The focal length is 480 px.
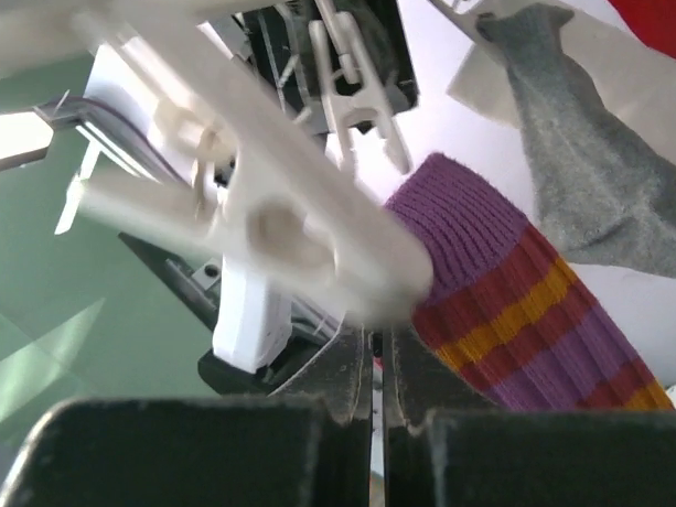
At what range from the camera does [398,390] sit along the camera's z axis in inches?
3.10

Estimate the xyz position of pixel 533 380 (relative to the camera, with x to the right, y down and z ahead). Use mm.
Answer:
(58, 38, 136)

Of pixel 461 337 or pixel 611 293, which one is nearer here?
pixel 461 337

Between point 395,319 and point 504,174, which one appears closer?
point 395,319

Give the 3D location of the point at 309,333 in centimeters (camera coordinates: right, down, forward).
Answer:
(-2.9, 8.4, 50.6)

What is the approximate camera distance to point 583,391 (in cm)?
13.4

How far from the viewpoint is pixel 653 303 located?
1.952 feet

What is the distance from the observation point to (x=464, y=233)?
134mm

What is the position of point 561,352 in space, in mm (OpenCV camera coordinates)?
(67, 30, 136)

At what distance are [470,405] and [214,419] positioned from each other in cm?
5.2

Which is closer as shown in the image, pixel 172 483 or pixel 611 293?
pixel 172 483

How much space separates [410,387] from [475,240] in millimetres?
65

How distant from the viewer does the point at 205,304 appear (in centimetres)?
66.9

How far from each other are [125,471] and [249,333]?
417mm

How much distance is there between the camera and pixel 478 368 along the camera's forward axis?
136 millimetres

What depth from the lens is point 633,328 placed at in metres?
0.623

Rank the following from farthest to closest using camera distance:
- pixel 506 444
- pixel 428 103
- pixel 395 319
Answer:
pixel 428 103, pixel 395 319, pixel 506 444

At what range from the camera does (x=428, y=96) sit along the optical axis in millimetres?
606

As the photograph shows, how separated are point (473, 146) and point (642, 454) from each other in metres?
0.626

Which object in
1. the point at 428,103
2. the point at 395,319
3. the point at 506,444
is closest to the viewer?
the point at 506,444

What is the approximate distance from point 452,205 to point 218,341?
36.6cm

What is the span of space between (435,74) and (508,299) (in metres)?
0.518

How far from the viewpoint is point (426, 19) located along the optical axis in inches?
21.99
